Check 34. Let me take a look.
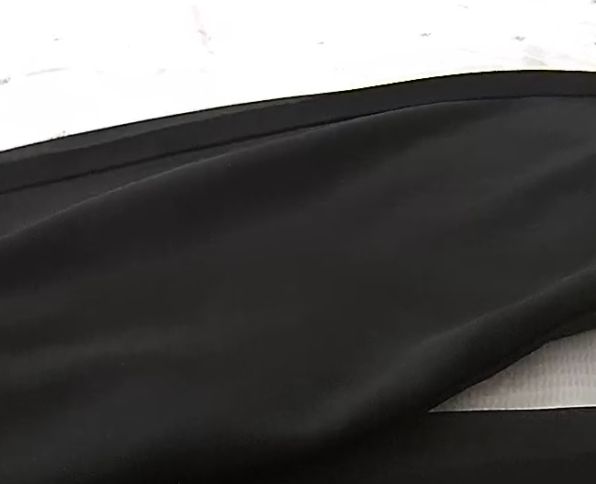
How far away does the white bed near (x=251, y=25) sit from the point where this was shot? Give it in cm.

I'd say 59.3 centimeters.

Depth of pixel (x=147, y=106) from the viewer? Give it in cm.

The depth is 41.1 centimeters.

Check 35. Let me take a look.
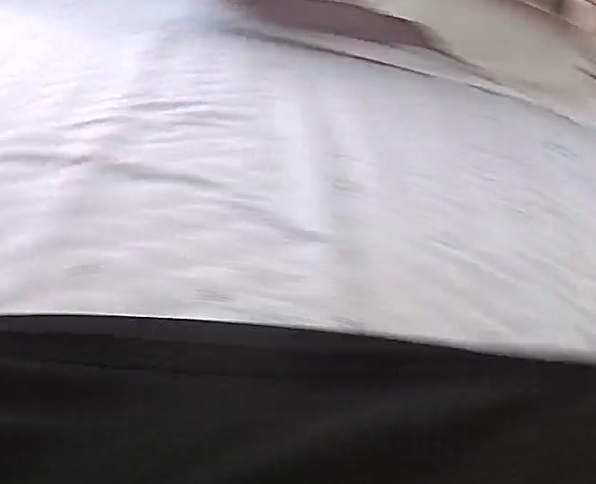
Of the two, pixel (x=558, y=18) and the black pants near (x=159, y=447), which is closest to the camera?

The black pants near (x=159, y=447).

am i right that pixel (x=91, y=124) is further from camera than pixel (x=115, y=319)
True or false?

true

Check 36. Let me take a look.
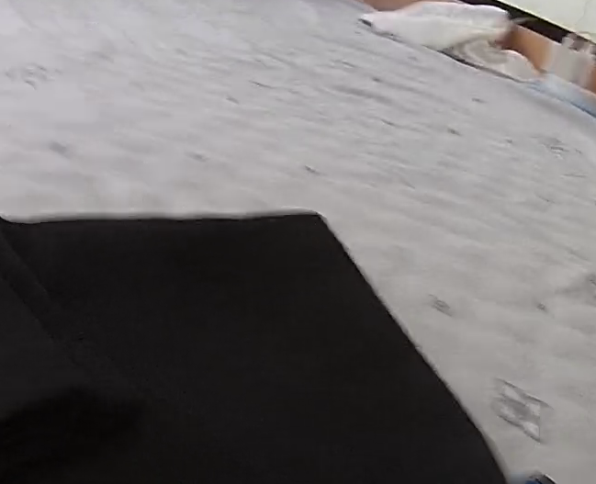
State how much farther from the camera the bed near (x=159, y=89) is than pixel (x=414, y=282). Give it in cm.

18.1 centimeters behind.

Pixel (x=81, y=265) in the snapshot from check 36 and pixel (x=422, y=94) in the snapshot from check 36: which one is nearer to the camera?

Pixel (x=81, y=265) in the snapshot from check 36, by the look of it.

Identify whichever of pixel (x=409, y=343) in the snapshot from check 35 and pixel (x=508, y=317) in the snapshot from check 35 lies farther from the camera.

pixel (x=508, y=317) in the snapshot from check 35

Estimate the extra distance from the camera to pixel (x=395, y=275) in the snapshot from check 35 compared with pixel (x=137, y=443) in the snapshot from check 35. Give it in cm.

22.8 centimeters more distance.

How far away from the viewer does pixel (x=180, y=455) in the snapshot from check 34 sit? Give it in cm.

15.1 centimeters or so.

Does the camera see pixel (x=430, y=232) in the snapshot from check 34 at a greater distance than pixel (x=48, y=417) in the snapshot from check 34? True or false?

true

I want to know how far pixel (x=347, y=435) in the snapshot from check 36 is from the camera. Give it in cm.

It's about 21.3 centimeters away.

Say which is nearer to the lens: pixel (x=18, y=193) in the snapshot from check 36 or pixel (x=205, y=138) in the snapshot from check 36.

pixel (x=18, y=193) in the snapshot from check 36

